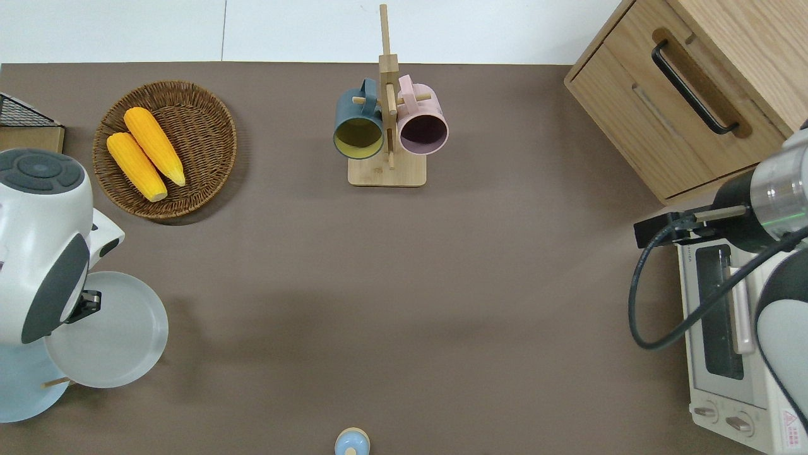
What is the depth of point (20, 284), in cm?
37.2
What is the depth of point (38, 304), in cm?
38.0
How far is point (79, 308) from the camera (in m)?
0.609
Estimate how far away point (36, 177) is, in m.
0.395
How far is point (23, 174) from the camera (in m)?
0.389
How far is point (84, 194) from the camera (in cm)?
43.0
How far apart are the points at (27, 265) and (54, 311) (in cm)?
4.7
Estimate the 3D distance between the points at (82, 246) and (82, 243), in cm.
0.4
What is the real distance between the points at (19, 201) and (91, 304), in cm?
27.5
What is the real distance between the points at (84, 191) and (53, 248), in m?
0.063
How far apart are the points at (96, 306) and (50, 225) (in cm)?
25.9
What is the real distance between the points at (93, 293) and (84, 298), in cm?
2.4
